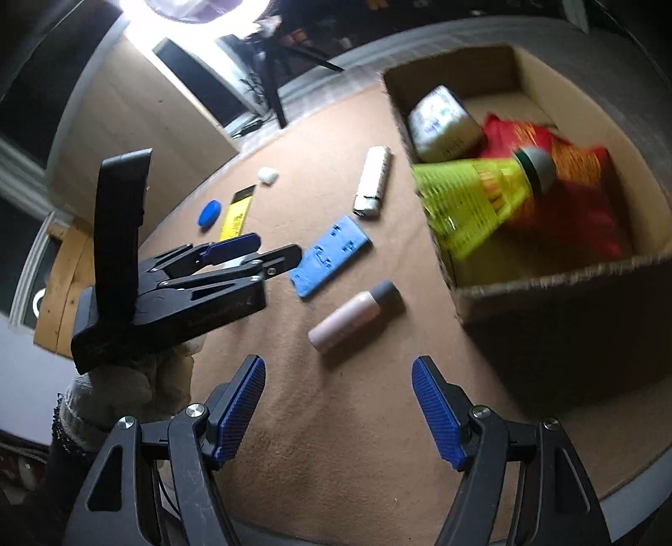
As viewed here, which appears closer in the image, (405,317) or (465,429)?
(465,429)

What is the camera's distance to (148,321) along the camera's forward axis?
0.097 meters

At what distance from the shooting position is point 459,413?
0.071m

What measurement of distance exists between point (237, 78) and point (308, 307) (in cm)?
49.7

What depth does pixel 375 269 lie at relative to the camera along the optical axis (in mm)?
201

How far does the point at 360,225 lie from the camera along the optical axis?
0.729ft

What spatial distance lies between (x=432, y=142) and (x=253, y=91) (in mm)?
443

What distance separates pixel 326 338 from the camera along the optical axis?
0.183 meters

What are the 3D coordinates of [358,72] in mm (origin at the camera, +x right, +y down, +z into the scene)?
(41, -407, 357)

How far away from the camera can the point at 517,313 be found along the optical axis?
5.39 inches

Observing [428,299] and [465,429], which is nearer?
[465,429]

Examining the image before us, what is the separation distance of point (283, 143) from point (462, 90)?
0.885ft

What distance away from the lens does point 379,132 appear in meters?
0.256

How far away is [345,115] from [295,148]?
8.6cm

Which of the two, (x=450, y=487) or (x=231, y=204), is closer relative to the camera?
(x=450, y=487)

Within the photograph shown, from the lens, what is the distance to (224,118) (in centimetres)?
48.9

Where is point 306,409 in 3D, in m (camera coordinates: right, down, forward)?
(-0.024, 0.094, 0.189)

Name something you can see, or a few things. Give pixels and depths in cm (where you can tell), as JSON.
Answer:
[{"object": "cardboard box", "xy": [546, 294]}, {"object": "yellow shuttlecock", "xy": [474, 197], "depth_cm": 10.7}, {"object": "pink bottle", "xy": [355, 314], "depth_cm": 17.9}]
